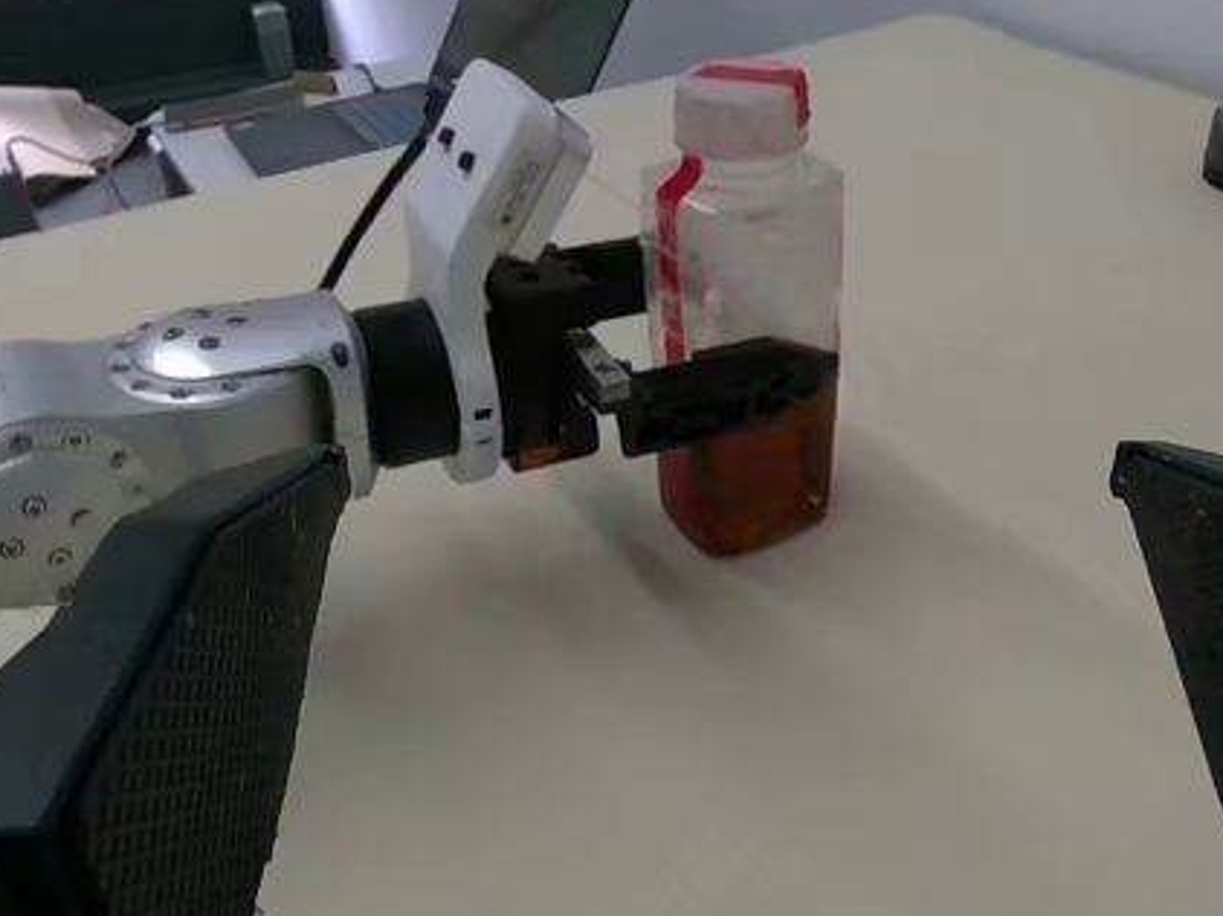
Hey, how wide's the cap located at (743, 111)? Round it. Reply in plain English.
Around 4 cm across.

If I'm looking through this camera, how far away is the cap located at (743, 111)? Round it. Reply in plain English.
Approximately 32 cm.

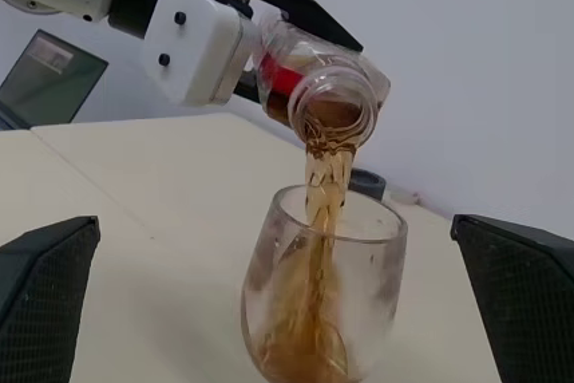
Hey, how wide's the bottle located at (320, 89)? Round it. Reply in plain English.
Around 4 cm across.

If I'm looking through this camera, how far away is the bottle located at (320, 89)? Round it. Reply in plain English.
Approximately 22 cm.

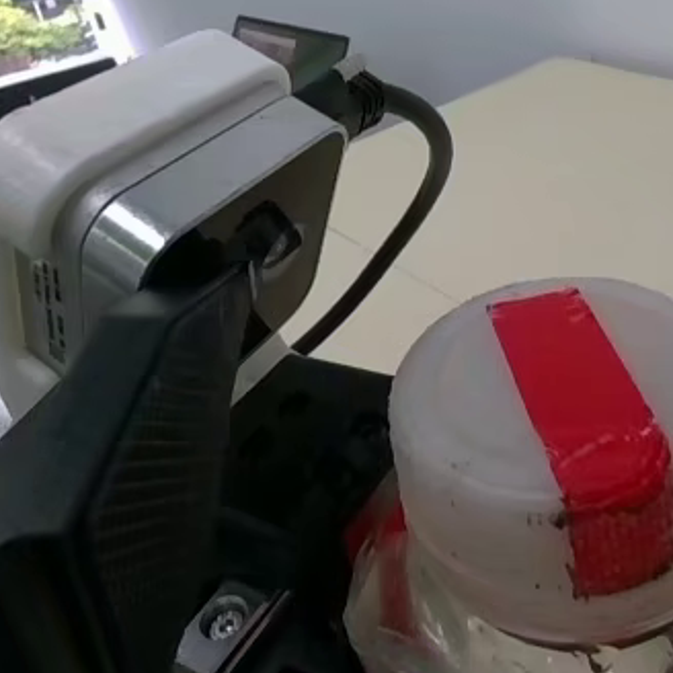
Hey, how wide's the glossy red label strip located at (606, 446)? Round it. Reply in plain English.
Around 1 cm across.

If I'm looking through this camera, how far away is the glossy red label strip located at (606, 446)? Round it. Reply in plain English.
Approximately 7 cm.

